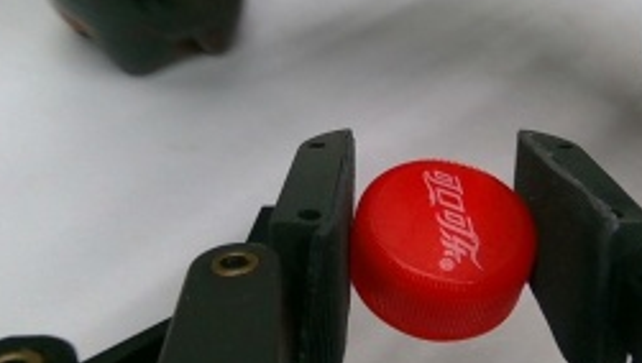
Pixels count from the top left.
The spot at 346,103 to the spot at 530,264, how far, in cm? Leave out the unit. 11.1
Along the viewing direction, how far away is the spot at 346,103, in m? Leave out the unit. 0.191
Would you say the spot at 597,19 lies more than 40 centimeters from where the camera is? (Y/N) N.
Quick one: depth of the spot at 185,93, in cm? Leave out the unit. 18.7
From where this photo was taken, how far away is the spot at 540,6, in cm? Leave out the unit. 23.4
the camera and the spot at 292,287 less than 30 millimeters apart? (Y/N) N.
